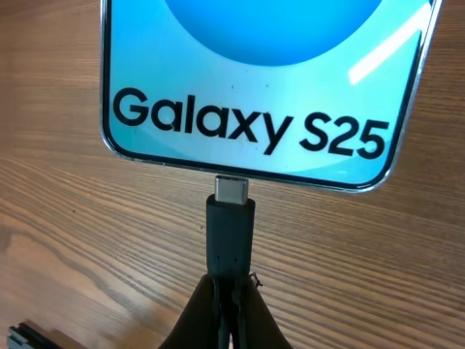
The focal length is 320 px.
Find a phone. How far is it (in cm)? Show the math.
Position in the image: (260, 88)
Edge pixels: (102, 95), (414, 95)
Size in pixels = 414 − 102 = 312 px
True size ≈ 6.7 cm
Distance from the camera = focal length × true size ÷ size in pixels = 320 × 6.7 ÷ 312 = 6.9 cm
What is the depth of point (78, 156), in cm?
42.4
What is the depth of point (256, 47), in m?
0.07
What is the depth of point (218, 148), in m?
0.07
